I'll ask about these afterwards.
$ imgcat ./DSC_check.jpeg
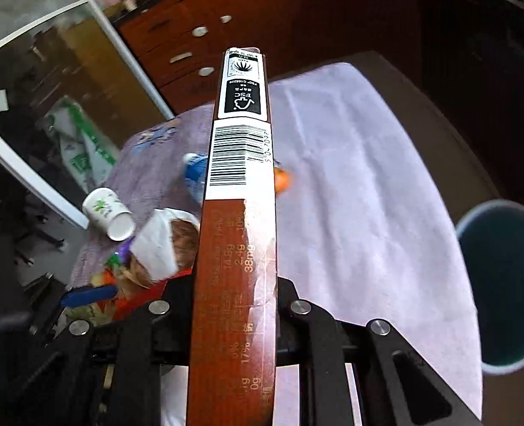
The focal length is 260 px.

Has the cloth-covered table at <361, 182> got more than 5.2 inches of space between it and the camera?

Yes.

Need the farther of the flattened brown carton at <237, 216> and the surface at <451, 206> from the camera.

The surface at <451, 206>.

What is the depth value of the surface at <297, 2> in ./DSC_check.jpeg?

About 38.4 inches.

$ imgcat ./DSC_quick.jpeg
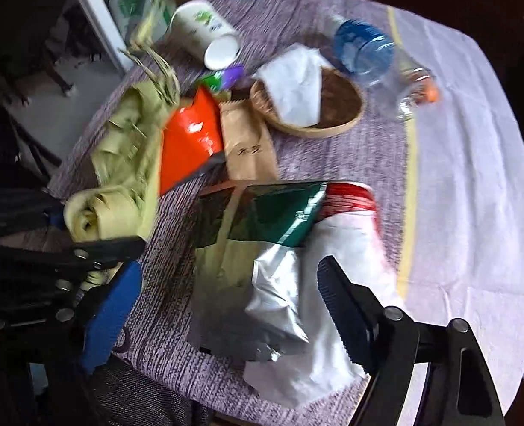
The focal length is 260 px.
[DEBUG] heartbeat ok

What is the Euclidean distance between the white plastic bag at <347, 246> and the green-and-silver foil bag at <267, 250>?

About 1.8 inches.

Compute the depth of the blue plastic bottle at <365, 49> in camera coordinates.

About 8.6 inches.

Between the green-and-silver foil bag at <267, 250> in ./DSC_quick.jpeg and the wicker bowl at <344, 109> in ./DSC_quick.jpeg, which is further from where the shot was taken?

The wicker bowl.

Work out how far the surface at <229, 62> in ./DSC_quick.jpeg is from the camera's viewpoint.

About 11.2 inches.

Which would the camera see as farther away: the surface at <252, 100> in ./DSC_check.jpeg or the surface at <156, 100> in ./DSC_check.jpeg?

The surface at <156, 100> in ./DSC_check.jpeg.

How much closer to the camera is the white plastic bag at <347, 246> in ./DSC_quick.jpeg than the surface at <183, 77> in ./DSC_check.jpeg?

44.3 inches.

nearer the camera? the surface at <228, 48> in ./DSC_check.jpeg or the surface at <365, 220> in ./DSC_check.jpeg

The surface at <365, 220> in ./DSC_check.jpeg.

